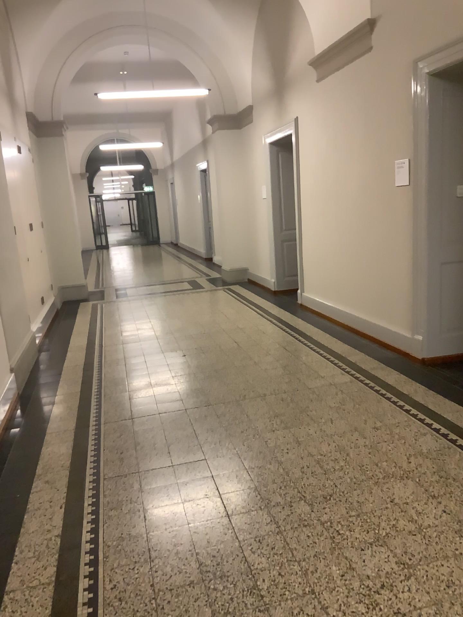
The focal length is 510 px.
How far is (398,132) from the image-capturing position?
14.6ft

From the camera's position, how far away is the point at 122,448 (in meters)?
3.29

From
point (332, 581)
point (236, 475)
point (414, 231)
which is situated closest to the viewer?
point (332, 581)

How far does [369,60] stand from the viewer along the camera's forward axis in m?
4.73

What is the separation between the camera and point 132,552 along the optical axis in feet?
7.56

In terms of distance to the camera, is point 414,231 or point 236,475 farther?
point 414,231

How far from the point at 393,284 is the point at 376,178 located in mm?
1007

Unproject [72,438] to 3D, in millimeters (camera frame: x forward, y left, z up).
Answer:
(3477, 1069, -927)

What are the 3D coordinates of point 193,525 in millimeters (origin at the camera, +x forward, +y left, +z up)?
(2455, 179, -1069)

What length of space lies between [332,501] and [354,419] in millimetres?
983

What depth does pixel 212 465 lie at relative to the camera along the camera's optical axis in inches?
118

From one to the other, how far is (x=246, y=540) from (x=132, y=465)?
0.99 meters

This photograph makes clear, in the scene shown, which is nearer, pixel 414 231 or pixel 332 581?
pixel 332 581

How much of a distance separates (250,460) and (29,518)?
123 centimetres

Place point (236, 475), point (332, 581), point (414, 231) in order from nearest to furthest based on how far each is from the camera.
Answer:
point (332, 581)
point (236, 475)
point (414, 231)

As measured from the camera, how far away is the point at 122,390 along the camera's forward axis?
4.30m

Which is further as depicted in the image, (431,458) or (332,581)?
(431,458)

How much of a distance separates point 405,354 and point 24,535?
347cm

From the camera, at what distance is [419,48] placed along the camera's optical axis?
4074 mm

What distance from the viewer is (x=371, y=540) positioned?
7.42 feet

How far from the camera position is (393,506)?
2.49 meters

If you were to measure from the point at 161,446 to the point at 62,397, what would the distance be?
1.34m

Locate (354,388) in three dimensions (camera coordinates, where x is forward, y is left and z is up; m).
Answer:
(4.02, -0.97, -0.67)
